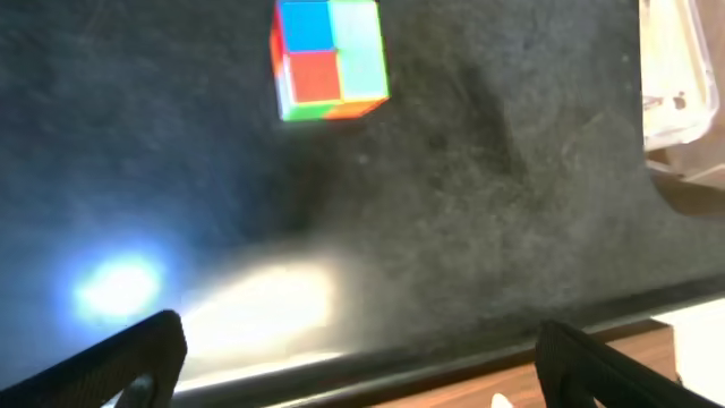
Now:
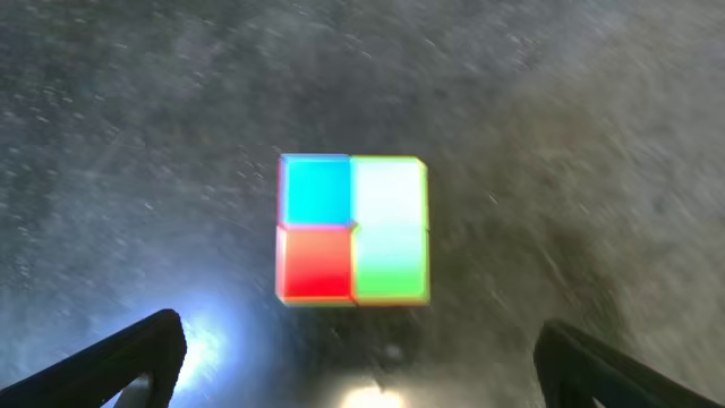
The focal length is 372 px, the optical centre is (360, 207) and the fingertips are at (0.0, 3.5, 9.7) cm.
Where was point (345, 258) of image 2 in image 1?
[333, 73]
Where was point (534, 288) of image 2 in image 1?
[449, 106]
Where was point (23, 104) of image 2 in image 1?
out of view
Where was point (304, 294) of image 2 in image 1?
[308, 100]
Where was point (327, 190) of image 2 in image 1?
[315, 26]
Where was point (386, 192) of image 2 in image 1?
[355, 24]
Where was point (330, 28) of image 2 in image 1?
out of view
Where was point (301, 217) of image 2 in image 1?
[299, 45]
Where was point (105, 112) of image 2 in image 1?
out of view
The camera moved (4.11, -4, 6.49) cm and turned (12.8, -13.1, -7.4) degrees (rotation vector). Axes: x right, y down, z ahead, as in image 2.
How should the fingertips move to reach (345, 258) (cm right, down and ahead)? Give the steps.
Same point in image 1: (333, 73)
Lens distortion: small
With the camera's turn undone = (333, 73) rotated by (-12.8, 13.1, 7.4) degrees = (430, 163)
Parallax in y = 163 - 258 = -95 px
Pixels from centre = 163 - 207 = -44 px
Depth = (focal length * move down - pixels from centre * move ahead) / parallax = (372 * (-4) - (-44) * 6.49) / (-95) = (-1488 - (-285.56)) / (-95) = -1202.44 / (-95) = 12.7 cm
Right of the camera = (x - centre x) * depth / focal length = (345 - 360) * 12.7 / 372 = -0.5 cm
Down from the camera = (y - centre y) * depth / focal length = (258 - 207) * 12.7 / 372 = 1.7 cm
From the fingertips = (right, down, depth) - fingertips = (-0.5, 1.7, 12.7) - (0.0, 3.5, 9.7) = (-0.5, -1.8, 3.0) cm
Would closing now pinch that exact spot? no
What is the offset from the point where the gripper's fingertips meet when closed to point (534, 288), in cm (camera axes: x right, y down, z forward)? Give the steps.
Same point in image 1: (449, 106)
Lens distortion: small
With the camera's turn undone = (449, 106) rotated by (-12.8, 13.1, 7.4) degrees = (549, 205)
Parallax in y = 205 - 288 = -83 px
Pixels from centre = 205 - 207 = -2 px
Depth = (focal length * move down - pixels from centre * move ahead) / parallax = (372 * (-4) - (-2) * 6.49) / (-83) = (-1488 - (-12.98)) / (-83) = -1475.02 / (-83) = 17.8 cm
Right of the camera = (x - centre x) * depth / focal length = (534 - 360) * 17.8 / 372 = 8.3 cm
Down from the camera = (y - centre y) * depth / focal length = (288 - 207) * 17.8 / 372 = 3.9 cm
From the fingertips = (right, down, depth) - fingertips = (8.3, 3.9, 17.8) - (0.0, 3.5, 9.7) = (8.3, 0.4, 8.1) cm
Would closing now pinch that exact spot? no
